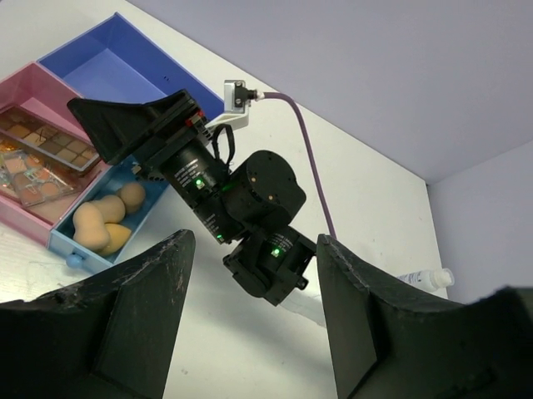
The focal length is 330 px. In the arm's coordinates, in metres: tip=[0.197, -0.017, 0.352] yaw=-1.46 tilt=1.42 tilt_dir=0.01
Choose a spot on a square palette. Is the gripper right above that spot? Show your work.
Square palette: pixel (36, 135)
Going straight down, the gripper lands at: (102, 325)
Offset right in the picture: about -0.135 m
Offset up in the picture: about 0.213 m
Picture right, in the arm's axes = (cos(yaw), sin(yaw)) = (cos(-1.46), sin(-1.46)) = (0.111, -0.994)
Picture up, in the arm's axes = (-sin(yaw), cos(yaw)) = (0.994, 0.111)
Move = offset right * picture right + offset up * picture up = -0.135 * (0.111, -0.994) + 0.213 * (0.994, 0.111) = (0.197, 0.158) m
Target = tip + move = (0.197, -0.017) + (0.197, 0.158) = (0.394, 0.141) m
Distance to move = sqrt(0.197^2 + 0.158^2) = 0.253 m
Lined up (within 0.02 m)? 0.253 >= 0.02, so no
